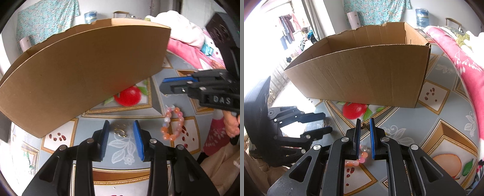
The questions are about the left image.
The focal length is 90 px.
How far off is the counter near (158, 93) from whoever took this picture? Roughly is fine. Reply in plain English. By my estimate, the counter near (158, 93) is 165 millimetres from the camera.
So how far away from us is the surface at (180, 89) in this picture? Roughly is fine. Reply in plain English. The surface at (180, 89) has a depth from the camera of 103 millimetres.
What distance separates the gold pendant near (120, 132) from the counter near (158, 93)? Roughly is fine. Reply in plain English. The Euclidean distance from the gold pendant near (120, 132) to the counter near (158, 93) measures 100 millimetres.
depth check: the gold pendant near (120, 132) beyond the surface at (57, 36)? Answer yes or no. no
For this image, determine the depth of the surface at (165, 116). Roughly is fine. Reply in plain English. The photo places the surface at (165, 116) at a depth of 134 millimetres.
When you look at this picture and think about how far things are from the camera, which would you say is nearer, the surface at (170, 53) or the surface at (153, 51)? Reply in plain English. Of the surface at (170, 53) and the surface at (153, 51), the lower depth value goes to the surface at (153, 51).
